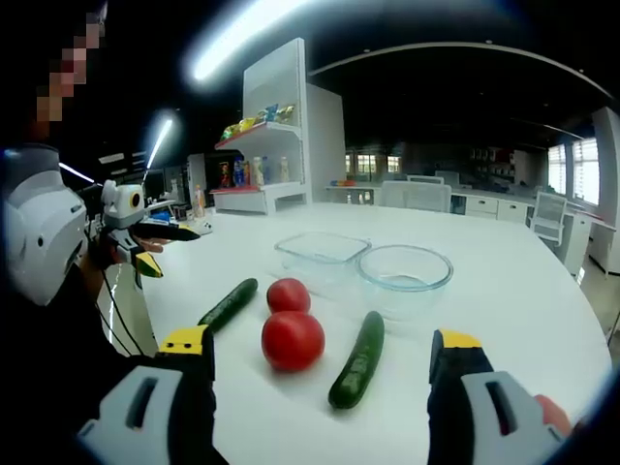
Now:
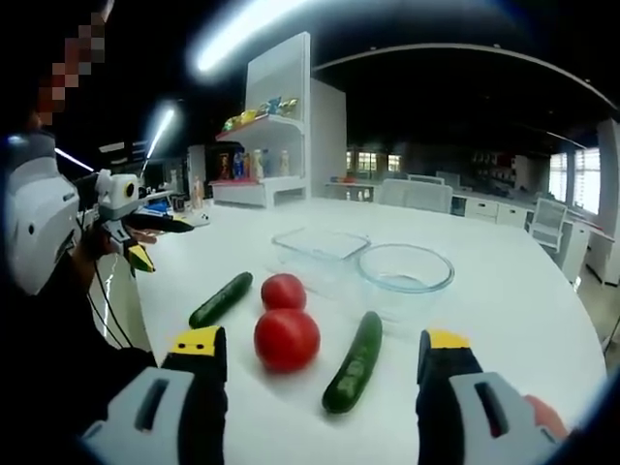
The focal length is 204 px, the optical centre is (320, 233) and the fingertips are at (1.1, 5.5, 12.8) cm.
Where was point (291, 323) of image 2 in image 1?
[296, 324]
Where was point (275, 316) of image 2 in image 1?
[280, 318]
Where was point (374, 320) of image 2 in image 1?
[376, 319]
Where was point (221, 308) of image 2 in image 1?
[228, 313]
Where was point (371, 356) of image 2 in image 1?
[374, 354]
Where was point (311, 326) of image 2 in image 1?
[315, 327]
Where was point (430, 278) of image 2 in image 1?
[430, 277]
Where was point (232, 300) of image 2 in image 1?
[238, 305]
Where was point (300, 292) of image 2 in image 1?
[304, 295]
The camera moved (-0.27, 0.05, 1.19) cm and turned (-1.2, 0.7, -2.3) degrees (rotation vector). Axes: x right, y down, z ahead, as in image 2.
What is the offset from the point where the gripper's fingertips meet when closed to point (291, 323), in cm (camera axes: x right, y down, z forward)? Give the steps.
In image 1: (296, 324)
Lens distortion: small
Corrected for the turn = (296, 324) rotated by (1.2, -0.7, 2.3) degrees = (290, 318)
Shift in y = 318 − 323 = -5 px, too small to triangulate
Depth ≈ 19.2 cm
Right of the camera ≈ -3.0 cm
Down from the camera ≈ 9.2 cm
Offset = (right, down, depth) − fingertips = (-3.0, 9.2, 19.2) − (1.1, 5.5, 12.8) = (-4.1, 3.7, 6.4) cm
Between the fingers? no
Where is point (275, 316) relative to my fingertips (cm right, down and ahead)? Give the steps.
In image 1: (280, 318)
Lens distortion: small
Corrected for the turn = (280, 318) rotated by (1.2, -0.7, 2.3) degrees = (274, 312)
Shift in y = 312 − 316 = -4 px, too small to triangulate
Depth ≈ 19.8 cm
Right of the camera ≈ -4.7 cm
Down from the camera ≈ 8.7 cm
Offset = (right, down, depth) − fingertips = (-4.7, 8.7, 19.8) − (1.1, 5.5, 12.8) = (-5.8, 3.2, 7.0) cm
Between the fingers? no
